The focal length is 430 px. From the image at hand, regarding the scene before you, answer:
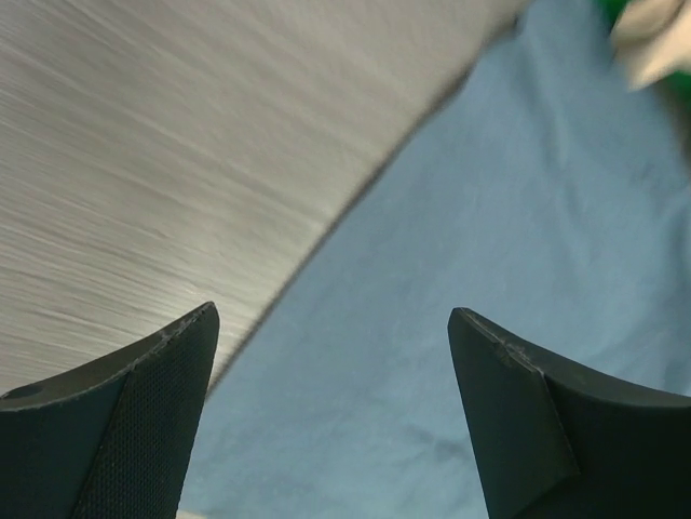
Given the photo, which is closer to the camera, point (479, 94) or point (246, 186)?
point (246, 186)

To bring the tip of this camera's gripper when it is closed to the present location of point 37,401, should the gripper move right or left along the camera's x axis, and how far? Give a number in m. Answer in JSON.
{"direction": "left", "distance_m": 0.046}

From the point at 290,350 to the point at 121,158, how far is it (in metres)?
0.154

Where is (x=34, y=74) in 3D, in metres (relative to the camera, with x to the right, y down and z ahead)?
(-0.148, -0.089, 0.199)

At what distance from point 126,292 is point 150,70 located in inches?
4.70

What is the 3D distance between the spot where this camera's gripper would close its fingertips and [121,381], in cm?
7.8

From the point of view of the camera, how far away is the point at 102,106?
212 mm

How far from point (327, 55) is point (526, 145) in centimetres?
17.1

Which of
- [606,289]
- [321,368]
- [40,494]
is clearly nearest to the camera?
[40,494]

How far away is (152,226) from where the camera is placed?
0.768ft

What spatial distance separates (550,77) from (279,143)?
22.0cm

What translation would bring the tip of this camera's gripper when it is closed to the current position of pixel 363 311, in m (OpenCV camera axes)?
(0.015, 0.017, 0.151)

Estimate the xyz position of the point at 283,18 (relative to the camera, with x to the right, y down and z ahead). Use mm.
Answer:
(-36, -137, 238)

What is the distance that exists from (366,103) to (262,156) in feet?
0.246

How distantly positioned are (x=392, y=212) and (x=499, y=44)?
0.142 meters

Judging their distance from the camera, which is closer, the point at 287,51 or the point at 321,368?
the point at 287,51

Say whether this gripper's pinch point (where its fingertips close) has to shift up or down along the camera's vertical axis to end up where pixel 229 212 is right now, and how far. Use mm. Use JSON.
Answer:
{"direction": "up", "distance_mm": 47}

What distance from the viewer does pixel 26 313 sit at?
0.718ft

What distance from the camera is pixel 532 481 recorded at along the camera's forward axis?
0.088 meters

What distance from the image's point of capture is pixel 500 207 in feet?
1.081

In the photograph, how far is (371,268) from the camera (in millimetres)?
296

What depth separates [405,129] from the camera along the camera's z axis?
28.3cm

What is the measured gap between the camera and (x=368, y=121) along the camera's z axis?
10.66 inches

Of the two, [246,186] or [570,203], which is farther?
[570,203]

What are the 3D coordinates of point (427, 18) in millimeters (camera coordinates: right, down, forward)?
(52, -157, 271)

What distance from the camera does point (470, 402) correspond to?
0.127 m

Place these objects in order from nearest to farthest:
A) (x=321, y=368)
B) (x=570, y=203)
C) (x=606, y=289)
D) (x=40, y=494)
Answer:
(x=40, y=494), (x=321, y=368), (x=570, y=203), (x=606, y=289)
